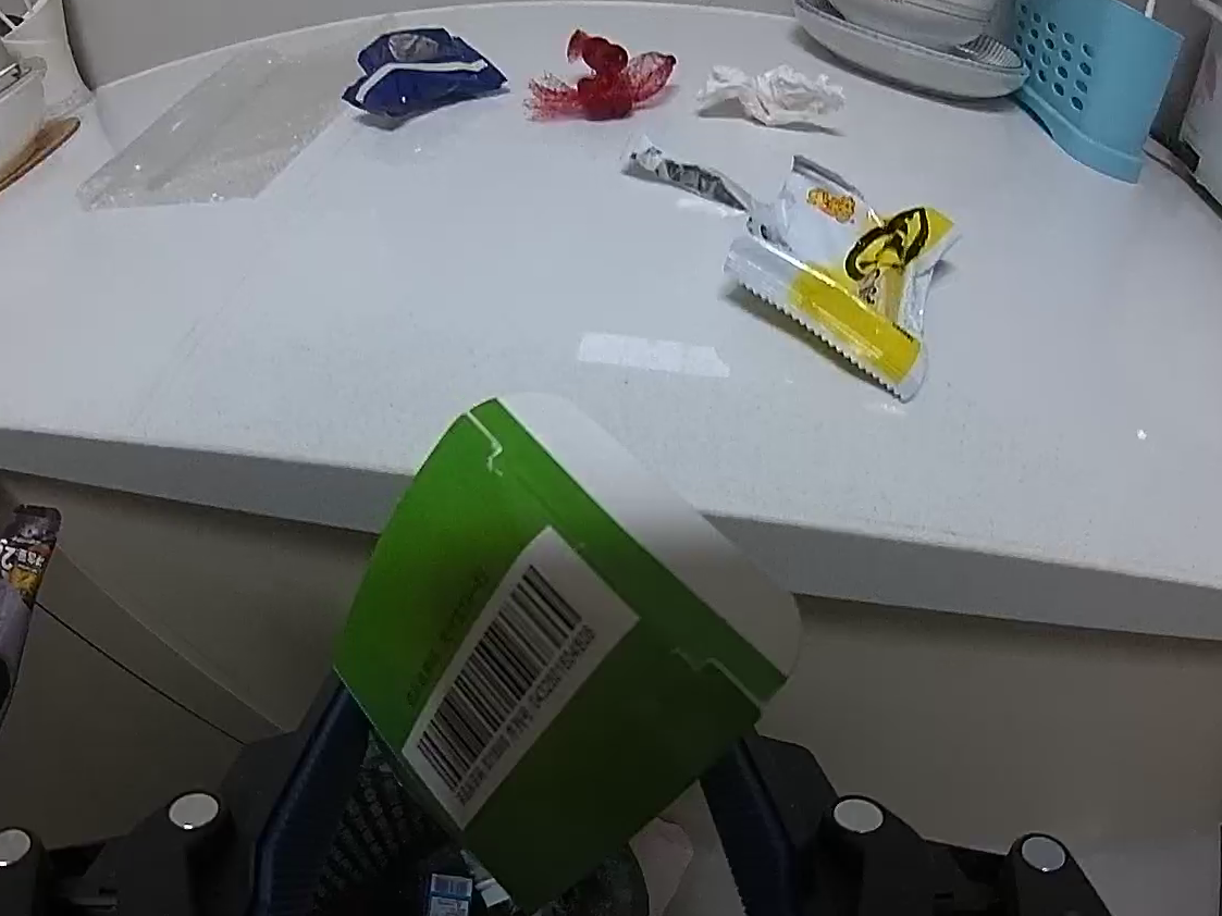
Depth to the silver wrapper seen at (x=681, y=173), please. Around 25.7 centimeters.
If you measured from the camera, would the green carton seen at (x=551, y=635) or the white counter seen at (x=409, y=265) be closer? The green carton.
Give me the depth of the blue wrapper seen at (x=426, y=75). Around 32.2 centimeters.
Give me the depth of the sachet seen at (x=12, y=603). Around 16.4 centimeters.
